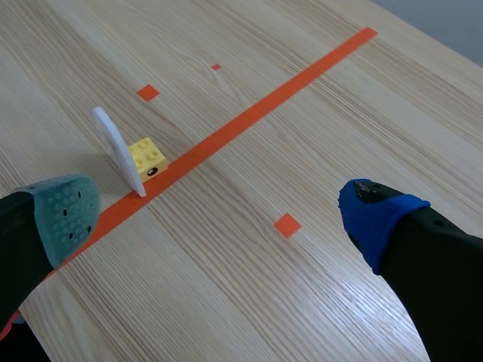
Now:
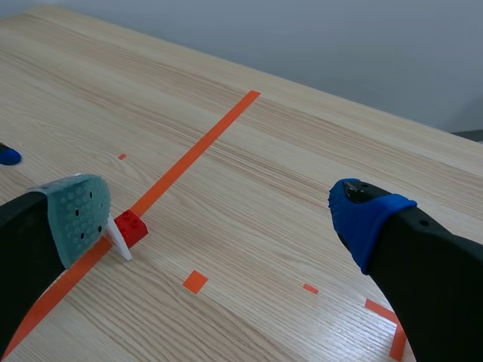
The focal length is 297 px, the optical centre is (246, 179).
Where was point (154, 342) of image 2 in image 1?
[238, 276]
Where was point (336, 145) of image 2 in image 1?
[457, 116]
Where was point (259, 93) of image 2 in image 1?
[375, 33]
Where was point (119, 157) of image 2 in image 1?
[213, 66]
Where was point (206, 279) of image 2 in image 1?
[299, 225]
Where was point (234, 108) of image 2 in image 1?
[346, 43]
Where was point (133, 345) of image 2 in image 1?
[217, 274]
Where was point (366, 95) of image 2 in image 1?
hidden
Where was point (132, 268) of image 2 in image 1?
[220, 193]
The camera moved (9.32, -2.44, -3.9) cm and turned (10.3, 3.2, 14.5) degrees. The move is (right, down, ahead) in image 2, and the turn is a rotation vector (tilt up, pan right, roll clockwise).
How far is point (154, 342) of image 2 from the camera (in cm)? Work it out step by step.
Match in image 1: (238, 276)
Lens distortion: small
Corrected for the turn = (238, 276) rotated by (-10.3, -3.2, -14.5) degrees = (254, 340)
Parallax in x = 254 − 154 = 100 px
Pixels from centre = 254 − 246 = 8 px
Depth = (focal length × move right − pixels from centre × move ahead) / parallax = (297 × 9.32 − 8 × (-3.9)) / 100 = (2768.04 − (-31.2)) / 100 = 2799.24 / 100 = 28.0 cm
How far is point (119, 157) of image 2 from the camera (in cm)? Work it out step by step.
Match in image 1: (213, 66)
Lens distortion: small
Corrected for the turn = (213, 66) rotated by (-10.3, -3.2, -14.5) degrees = (178, 136)
Parallax in x = 178 − 119 = 59 px
Pixels from centre = 178 − 246 = -68 px
Depth = (focal length × move right − pixels from centre × move ahead) / parallax = (297 × 9.32 − (-68) × (-3.9)) / 59 = (2768.04 − 265.2) / 59 = 2502.84 / 59 = 42.4 cm
